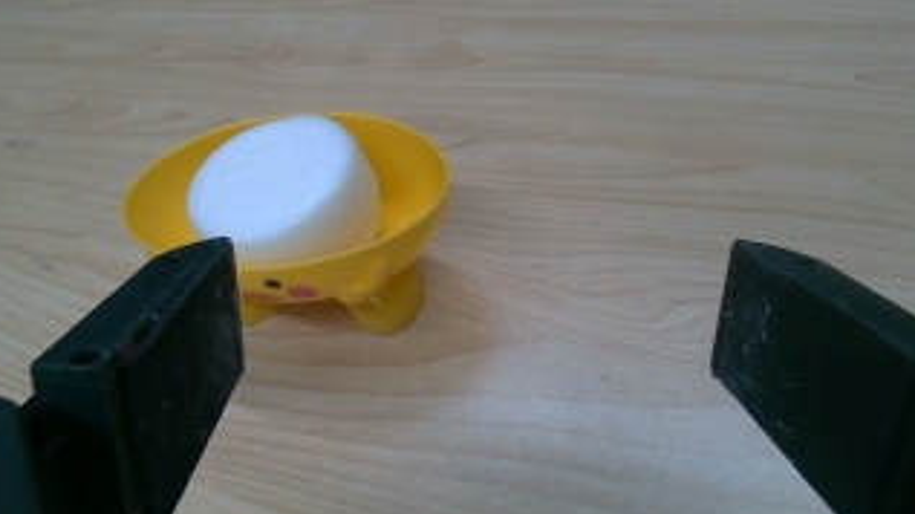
> The round white soap near (284,194) to the yellow duck-faced soap dish near (356,269), how far?
[A] 3.6 centimeters
[B] 2.1 centimeters
[A]
> Looking at the round white soap, how wide is it?
[A] 4.2 centimeters
[B] 6.4 centimeters
[B]
